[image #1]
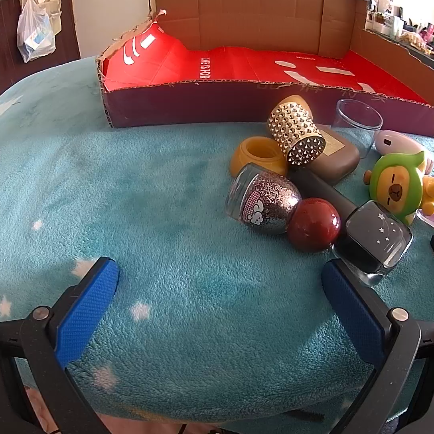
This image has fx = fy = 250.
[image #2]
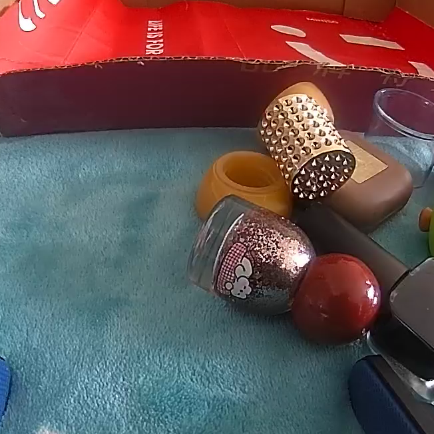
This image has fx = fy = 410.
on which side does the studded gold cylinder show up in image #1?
right
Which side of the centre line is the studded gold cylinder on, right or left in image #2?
right
